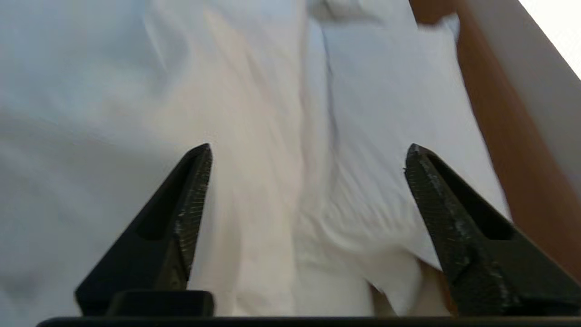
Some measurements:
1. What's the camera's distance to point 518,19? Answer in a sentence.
The image puts point 518,19 at a depth of 78.8cm.
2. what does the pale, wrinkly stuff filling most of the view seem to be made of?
cloth or fabric
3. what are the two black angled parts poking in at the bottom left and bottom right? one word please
gripper
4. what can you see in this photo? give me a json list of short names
["black gripper fingers", "crumpled pale fabric", "brown surface"]
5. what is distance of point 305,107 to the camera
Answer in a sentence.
Along the camera's viewing axis, point 305,107 is 61.8cm out.
